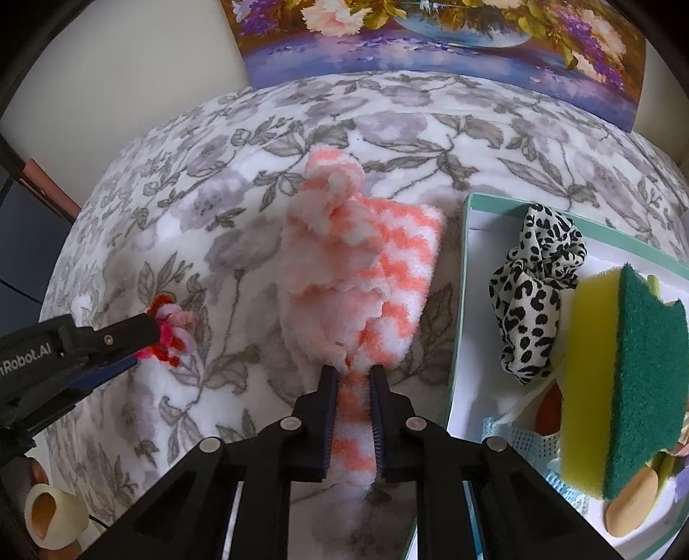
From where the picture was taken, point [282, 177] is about 19.2 centimetres away.
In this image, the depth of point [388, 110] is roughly 20.2 centimetres.
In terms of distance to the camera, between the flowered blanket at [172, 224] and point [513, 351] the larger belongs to the flowered blanket at [172, 224].
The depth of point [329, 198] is 10.4 centimetres.
